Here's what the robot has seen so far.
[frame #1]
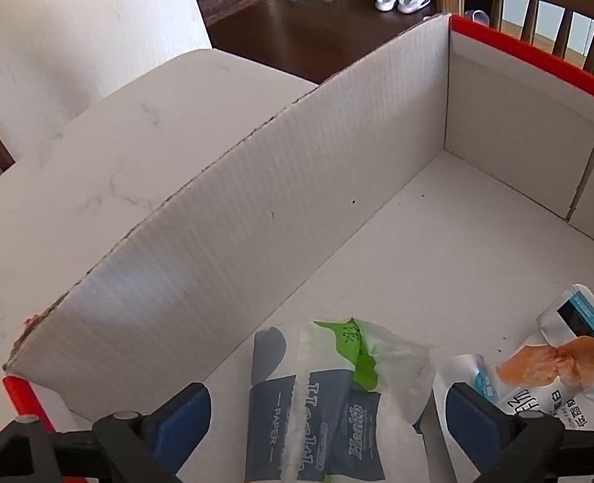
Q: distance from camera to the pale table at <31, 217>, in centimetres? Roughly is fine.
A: ~35 centimetres
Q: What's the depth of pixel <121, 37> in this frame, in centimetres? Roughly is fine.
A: ~99 centimetres
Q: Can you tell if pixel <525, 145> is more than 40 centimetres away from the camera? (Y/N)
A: N
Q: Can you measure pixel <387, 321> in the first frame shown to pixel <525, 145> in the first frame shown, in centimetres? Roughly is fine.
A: ~13 centimetres
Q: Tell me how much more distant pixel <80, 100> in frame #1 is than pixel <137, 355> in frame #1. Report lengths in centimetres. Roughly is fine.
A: ~83 centimetres
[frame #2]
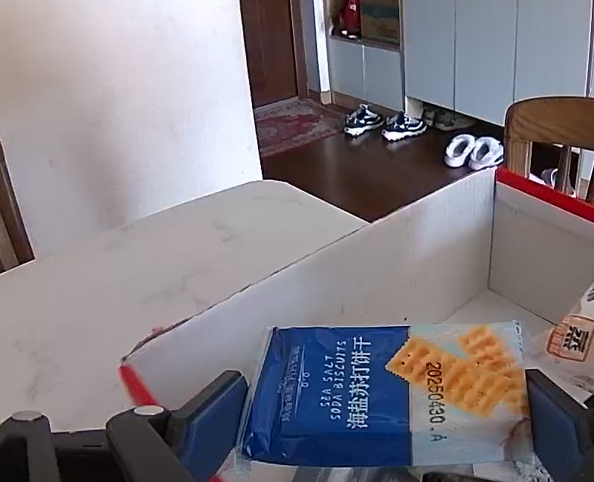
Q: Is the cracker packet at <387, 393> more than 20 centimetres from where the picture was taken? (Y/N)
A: N
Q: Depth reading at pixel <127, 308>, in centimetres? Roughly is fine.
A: ~46 centimetres
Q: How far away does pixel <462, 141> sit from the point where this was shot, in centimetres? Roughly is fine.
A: ~232 centimetres
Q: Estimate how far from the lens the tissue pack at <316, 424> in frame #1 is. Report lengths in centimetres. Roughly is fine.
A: ~16 centimetres
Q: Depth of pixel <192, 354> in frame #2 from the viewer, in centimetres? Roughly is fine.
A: ~26 centimetres
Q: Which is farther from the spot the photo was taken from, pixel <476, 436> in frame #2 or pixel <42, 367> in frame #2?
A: pixel <42, 367> in frame #2
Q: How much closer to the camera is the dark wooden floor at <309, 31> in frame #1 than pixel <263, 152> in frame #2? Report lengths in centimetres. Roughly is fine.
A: 71 centimetres
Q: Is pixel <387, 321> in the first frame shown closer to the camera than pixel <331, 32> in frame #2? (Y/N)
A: Y
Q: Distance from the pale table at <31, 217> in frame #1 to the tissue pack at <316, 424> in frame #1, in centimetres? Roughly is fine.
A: ~32 centimetres
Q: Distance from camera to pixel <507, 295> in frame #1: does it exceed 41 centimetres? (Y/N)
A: N
